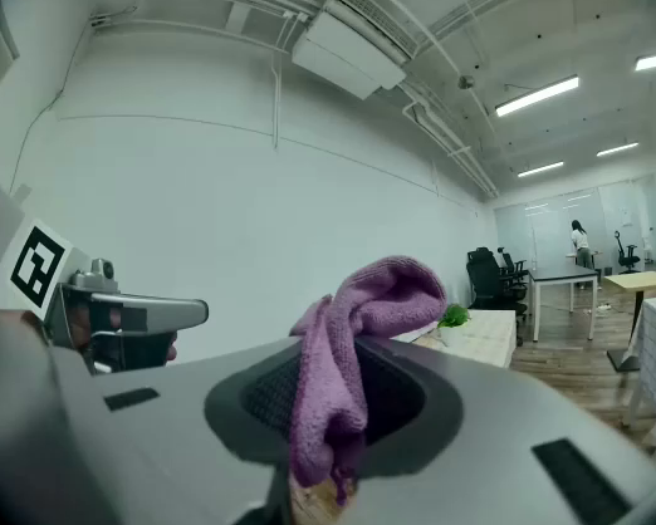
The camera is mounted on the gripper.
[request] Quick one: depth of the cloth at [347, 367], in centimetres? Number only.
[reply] 8.8
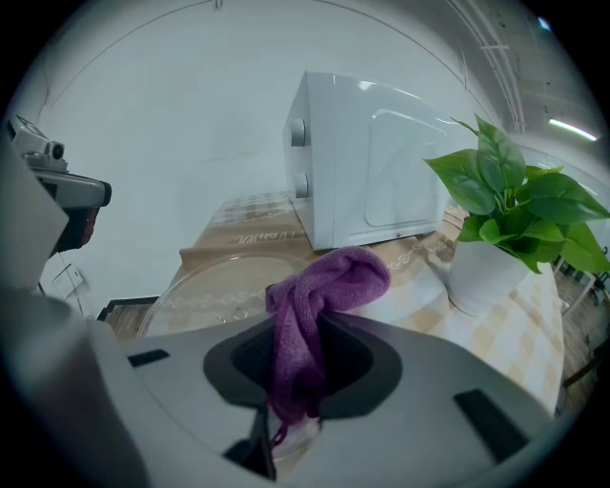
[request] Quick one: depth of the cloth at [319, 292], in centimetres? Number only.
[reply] 10.0
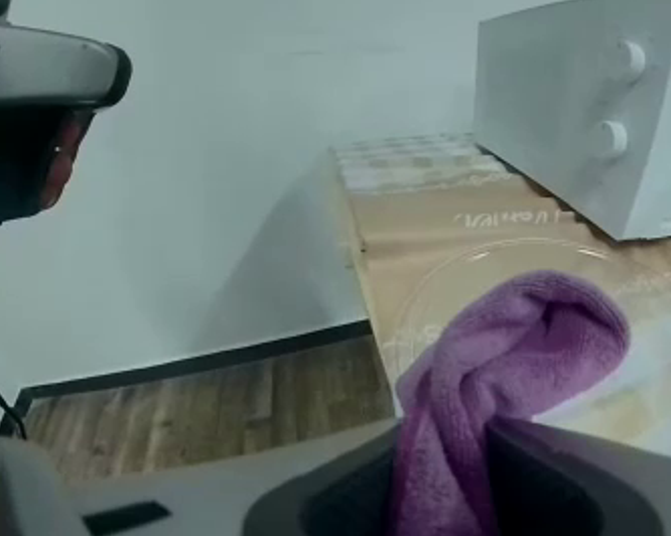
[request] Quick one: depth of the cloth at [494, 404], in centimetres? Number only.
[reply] 8.5
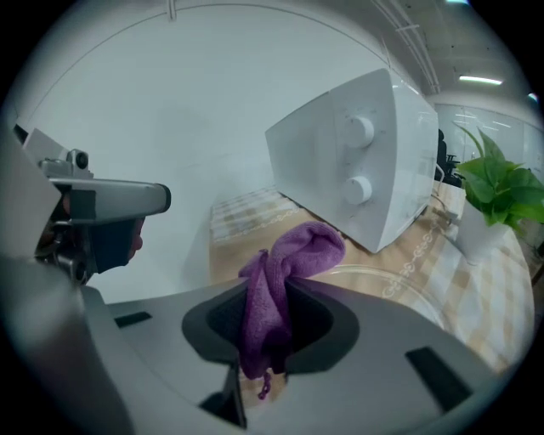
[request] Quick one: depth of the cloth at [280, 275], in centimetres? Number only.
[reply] 9.1
